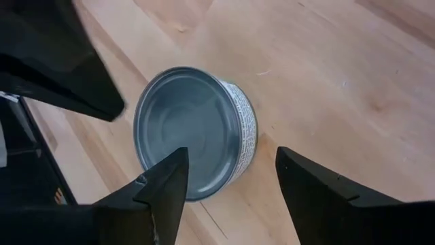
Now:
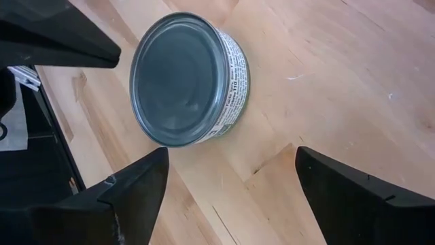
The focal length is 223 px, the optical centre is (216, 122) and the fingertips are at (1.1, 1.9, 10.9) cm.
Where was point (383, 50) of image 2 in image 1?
[335, 43]
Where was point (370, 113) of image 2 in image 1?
[329, 100]
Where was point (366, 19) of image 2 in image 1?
[320, 17]
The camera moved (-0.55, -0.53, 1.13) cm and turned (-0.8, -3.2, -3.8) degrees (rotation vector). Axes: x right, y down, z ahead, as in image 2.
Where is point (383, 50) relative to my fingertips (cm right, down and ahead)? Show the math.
Match in image 1: (335, 43)
Lens distortion: small
Without the rotation = (335, 43) rotated by (0.8, 3.2, 3.8) degrees = (357, 46)
Disparity in x = 357 − 383 = -26 px
Pixels from centre = 357 − 216 = 141 px
Depth = (focal length × move right − pixels from centre × move ahead) ÷ disparity = (223 × (-0.55) − 141 × 1.13) ÷ (-26) = (-122.65 − 159.33) ÷ (-26) = -281.98 ÷ (-26) = 10.8 cm
Right of the camera ≈ 8.2 cm
Down from the camera ≈ -3.6 cm
From the fingertips = (right, down, depth) − fingertips = (8.2, -3.6, 10.8) − (1.1, 1.9, 10.9) = (7.1, -5.5, -0.1) cm
Would closing now pinch that exact spot? no
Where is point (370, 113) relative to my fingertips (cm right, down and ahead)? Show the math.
Match in image 1: (329, 100)
Lens distortion: small
Without the rotation = (329, 100) rotated by (0.8, 3.2, 3.8) degrees = (347, 104)
Disparity in x = 347 − 370 = -23 px
Pixels from centre = 347 − 216 = 131 px
Depth = (focal length × move right − pixels from centre × move ahead) ÷ disparity = (223 × (-0.55) − 131 × 1.13) ÷ (-23) = (-122.65 − 148.03) ÷ (-23) = -270.68 ÷ (-23) = 11.8 cm
Right of the camera ≈ 8.3 cm
Down from the camera ≈ -0.5 cm
From the fingertips = (right, down, depth) − fingertips = (8.3, -0.5, 11.8) − (1.1, 1.9, 10.9) = (7.2, -2.4, 0.9) cm
Would closing now pinch that exact spot? no
